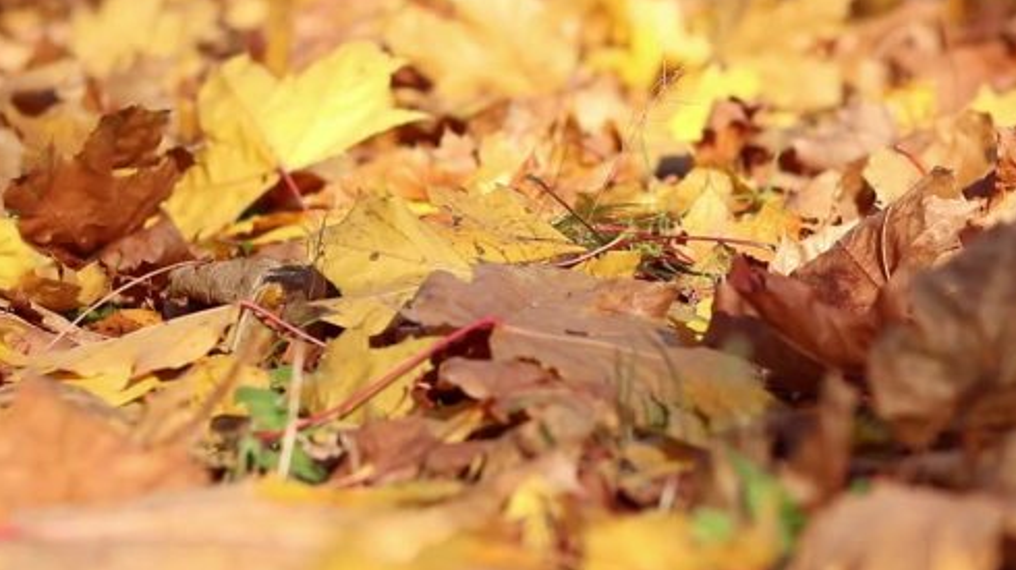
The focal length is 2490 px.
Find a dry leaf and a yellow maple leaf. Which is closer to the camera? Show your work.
Dry leaf: pixel (998, 343), depth ~ 64.4 cm
Yellow maple leaf: pixel (280, 129), depth ~ 101.2 cm
Depths: 64.4 < 101.2
Answer: dry leaf
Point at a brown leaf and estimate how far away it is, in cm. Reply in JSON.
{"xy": [600, 343], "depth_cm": 75.7}
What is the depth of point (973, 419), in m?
0.655
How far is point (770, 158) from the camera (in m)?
1.130
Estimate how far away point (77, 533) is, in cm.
62.3
